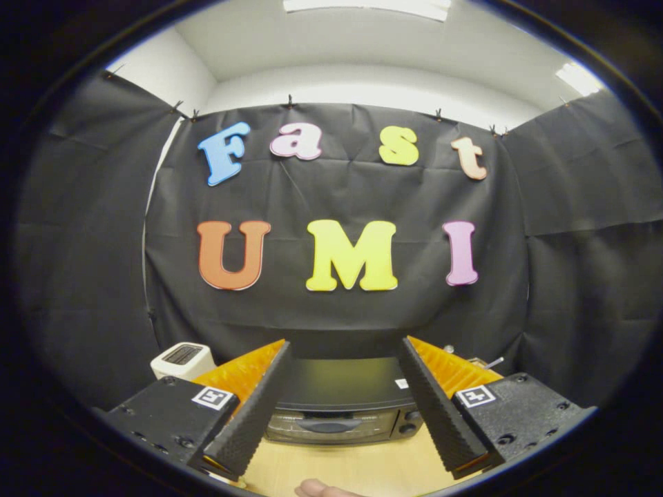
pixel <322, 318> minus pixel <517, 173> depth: -5.2 in
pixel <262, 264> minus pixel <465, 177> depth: -4.9 in
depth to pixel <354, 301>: 31.9 in
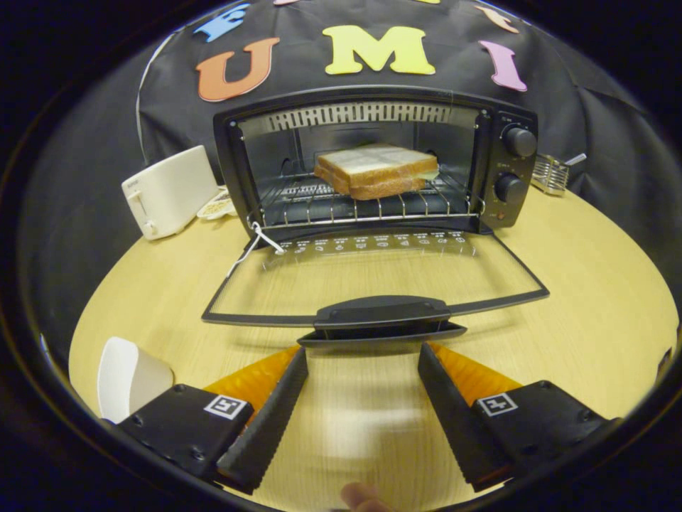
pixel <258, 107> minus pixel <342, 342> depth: 1.0 in
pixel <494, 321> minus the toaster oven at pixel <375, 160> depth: -2.7 in
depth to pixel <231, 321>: 5.4 in
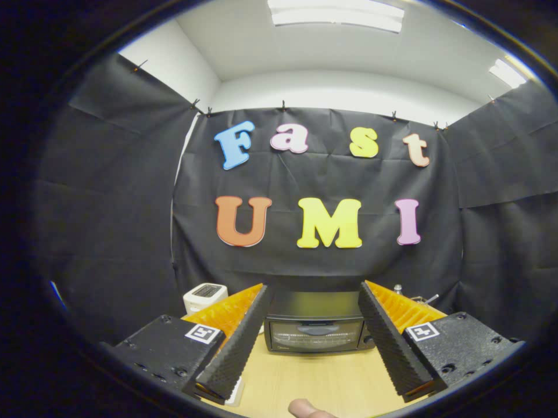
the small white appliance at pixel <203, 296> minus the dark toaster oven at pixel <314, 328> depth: 7.3 in
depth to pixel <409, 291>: 31.2 in
